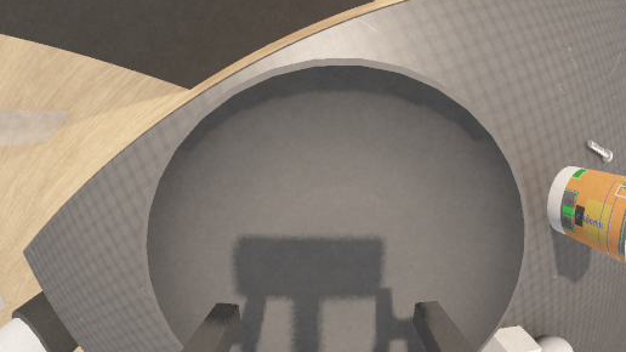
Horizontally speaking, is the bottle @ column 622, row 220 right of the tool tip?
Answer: Yes
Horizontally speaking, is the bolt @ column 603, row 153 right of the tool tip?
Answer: Yes
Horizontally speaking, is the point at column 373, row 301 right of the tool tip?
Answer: Yes
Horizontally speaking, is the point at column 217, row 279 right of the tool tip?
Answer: No
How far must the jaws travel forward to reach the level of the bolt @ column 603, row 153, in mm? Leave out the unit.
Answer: 75
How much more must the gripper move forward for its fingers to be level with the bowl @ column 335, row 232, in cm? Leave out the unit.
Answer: 7.3
